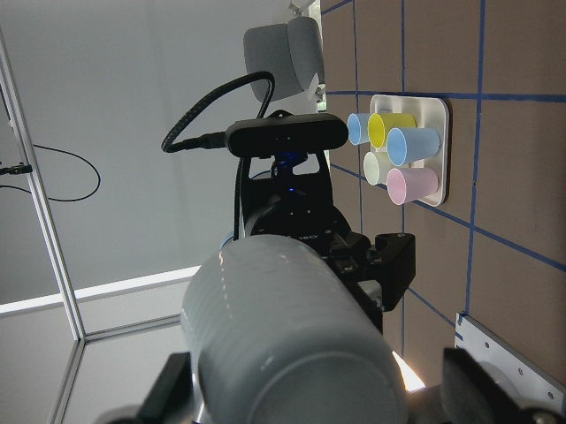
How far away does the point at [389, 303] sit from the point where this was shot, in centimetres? 22 centimetres
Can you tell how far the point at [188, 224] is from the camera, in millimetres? 2369 millimetres
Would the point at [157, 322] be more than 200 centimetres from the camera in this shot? no
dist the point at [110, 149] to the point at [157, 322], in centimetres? 105 centimetres
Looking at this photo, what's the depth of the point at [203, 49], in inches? 83 inches
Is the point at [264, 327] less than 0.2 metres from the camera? yes
